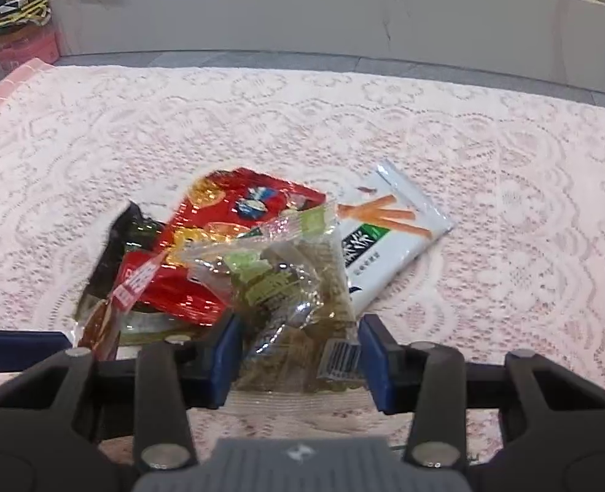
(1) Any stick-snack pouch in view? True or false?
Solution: True.
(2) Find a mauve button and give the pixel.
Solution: I can't find the mauve button in this picture.
